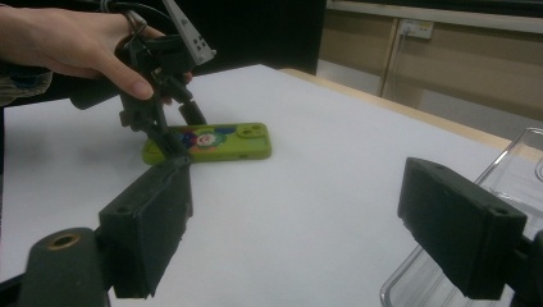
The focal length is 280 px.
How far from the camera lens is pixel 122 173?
30.3cm

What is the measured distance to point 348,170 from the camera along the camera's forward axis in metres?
0.321

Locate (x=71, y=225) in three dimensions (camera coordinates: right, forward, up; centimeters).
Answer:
(-17.2, 23.7, -6.2)

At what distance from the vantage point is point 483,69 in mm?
1355

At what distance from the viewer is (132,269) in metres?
0.065

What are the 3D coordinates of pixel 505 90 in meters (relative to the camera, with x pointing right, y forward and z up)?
(1.122, 1.327, 0.306)

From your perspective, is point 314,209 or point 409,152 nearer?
point 314,209

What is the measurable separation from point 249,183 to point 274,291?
12.4 cm

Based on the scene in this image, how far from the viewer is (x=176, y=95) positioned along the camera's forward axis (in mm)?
346

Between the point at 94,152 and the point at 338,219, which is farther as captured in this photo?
the point at 94,152

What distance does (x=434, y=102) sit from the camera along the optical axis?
1.595 metres

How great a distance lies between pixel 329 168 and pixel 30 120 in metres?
0.431

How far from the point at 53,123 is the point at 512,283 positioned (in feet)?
1.649

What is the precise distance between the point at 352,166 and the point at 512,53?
143.7 centimetres

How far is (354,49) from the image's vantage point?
1.833 m

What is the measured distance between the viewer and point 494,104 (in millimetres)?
1378

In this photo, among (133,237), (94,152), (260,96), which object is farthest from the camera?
(260,96)

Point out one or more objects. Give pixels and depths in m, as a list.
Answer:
- case (211, 141): 0.344 m
